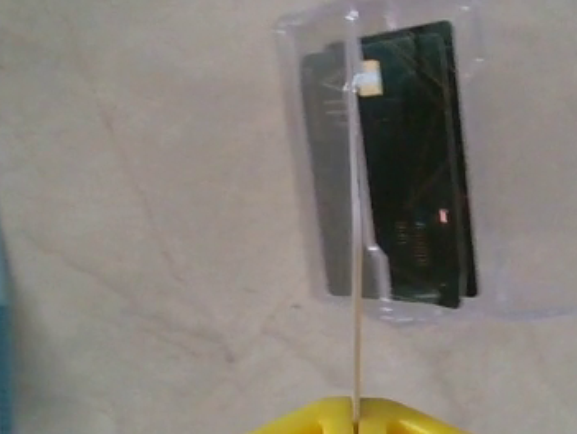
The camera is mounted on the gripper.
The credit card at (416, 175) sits 19.3 cm from the camera.
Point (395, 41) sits 18.9 cm from the camera.
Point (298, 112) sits 23.4 cm from the camera.
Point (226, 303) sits 24.3 cm from the camera.
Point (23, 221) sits 23.2 cm from the camera.
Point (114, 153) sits 23.1 cm from the camera.
